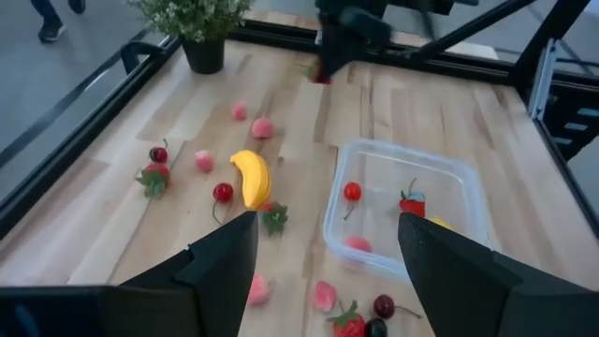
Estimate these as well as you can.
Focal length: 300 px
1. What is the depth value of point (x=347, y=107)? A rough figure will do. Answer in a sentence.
Point (x=347, y=107) has a depth from the camera of 55 centimetres.
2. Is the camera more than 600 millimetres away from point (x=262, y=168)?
No
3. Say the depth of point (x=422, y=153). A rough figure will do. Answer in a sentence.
Point (x=422, y=153) appears at a camera distance of 39 centimetres.
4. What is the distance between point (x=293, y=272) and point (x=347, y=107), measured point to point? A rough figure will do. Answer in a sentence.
The distance separating point (x=293, y=272) and point (x=347, y=107) is roughly 32 centimetres.
